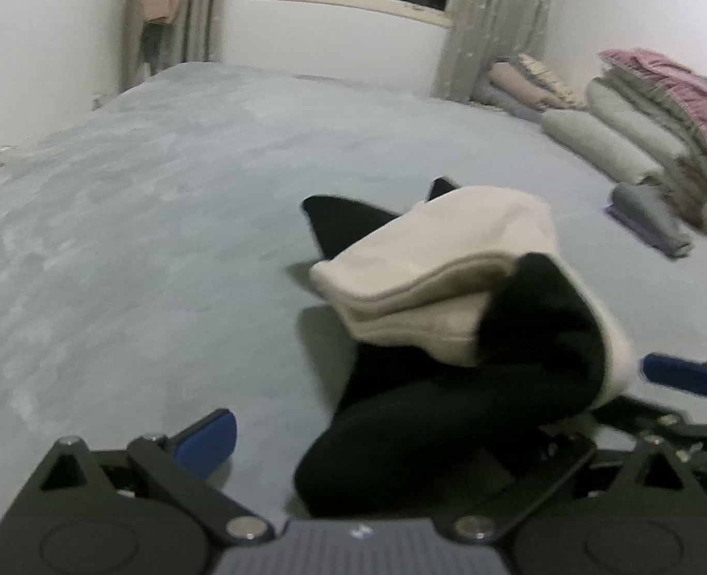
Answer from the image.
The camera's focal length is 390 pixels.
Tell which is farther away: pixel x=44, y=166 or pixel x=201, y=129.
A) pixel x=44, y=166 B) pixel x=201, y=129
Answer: B
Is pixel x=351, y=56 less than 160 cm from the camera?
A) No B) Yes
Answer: A
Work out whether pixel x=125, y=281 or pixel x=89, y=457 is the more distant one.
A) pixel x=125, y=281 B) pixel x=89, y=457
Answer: A
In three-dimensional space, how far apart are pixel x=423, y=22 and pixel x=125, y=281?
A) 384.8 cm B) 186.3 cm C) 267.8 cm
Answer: C
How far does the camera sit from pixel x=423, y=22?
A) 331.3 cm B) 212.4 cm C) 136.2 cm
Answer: B
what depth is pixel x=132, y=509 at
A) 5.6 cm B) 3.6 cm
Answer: A
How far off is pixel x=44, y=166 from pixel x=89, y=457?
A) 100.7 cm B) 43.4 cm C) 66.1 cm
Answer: B
